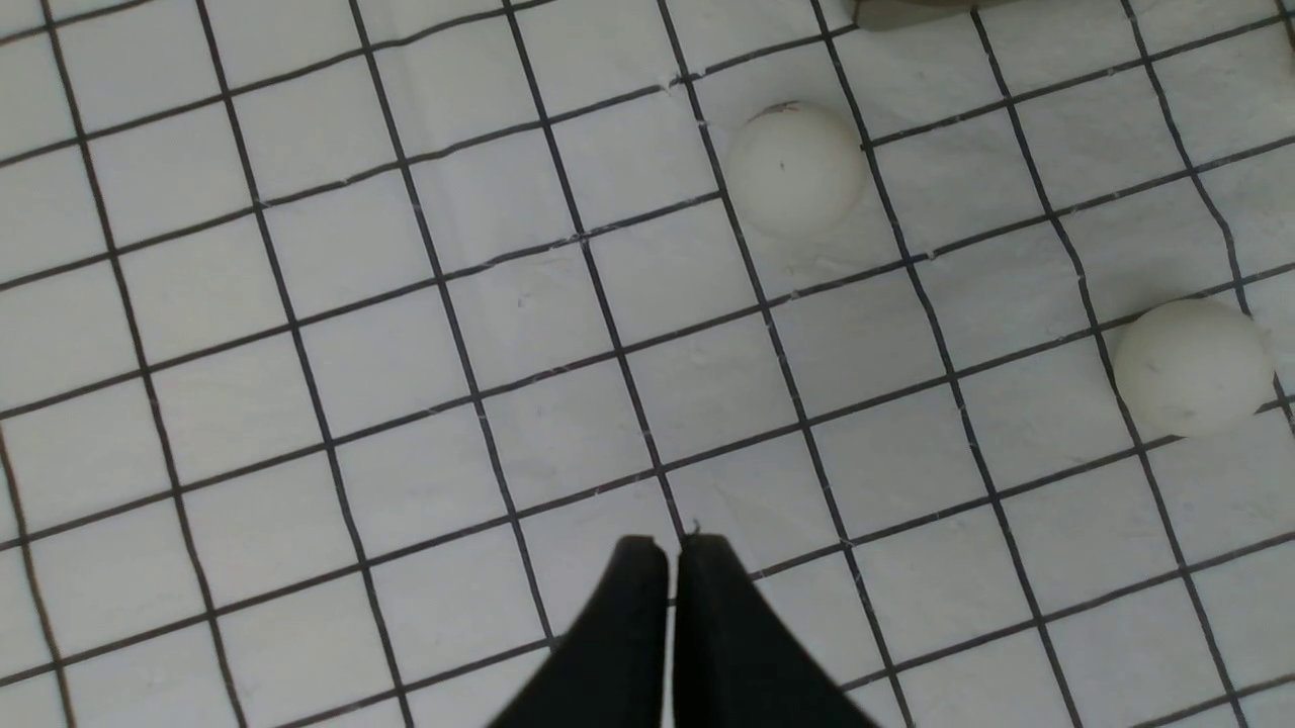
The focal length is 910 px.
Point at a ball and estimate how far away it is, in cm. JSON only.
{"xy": [1194, 357], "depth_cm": 25.0}
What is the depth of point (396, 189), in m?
0.291
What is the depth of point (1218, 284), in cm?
28.8
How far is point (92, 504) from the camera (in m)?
0.279
